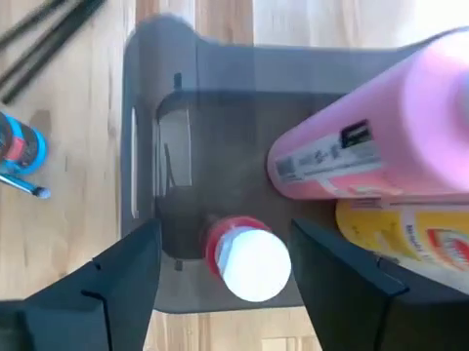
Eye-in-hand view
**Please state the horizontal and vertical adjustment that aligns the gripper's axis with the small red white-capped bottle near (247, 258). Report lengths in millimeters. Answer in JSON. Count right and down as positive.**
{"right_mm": 7, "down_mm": 15}

